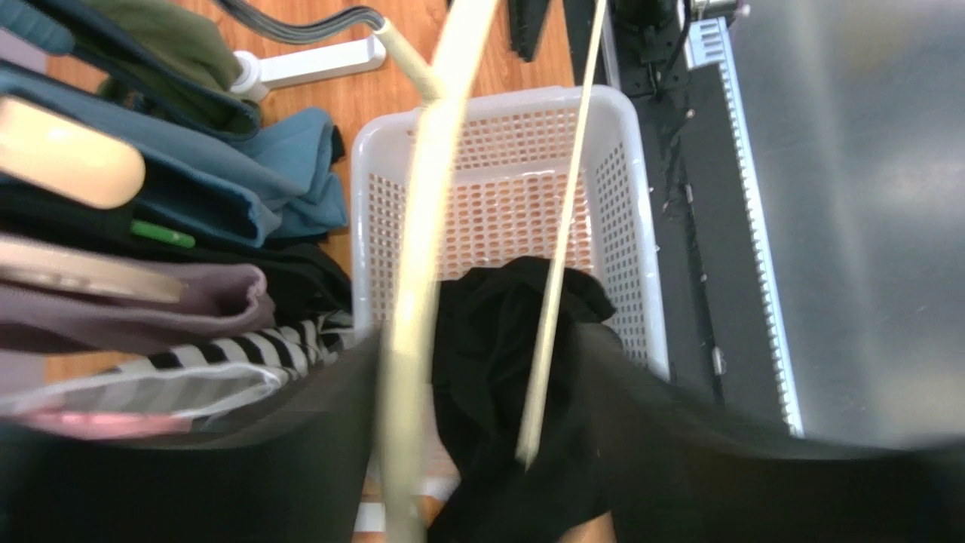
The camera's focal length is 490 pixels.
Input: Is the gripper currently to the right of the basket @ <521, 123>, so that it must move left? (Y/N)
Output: N
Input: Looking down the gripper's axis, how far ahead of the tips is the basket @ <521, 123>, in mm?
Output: 334 mm
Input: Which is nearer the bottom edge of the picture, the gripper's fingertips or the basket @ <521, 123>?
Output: the gripper's fingertips
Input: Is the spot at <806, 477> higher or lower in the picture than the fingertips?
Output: lower
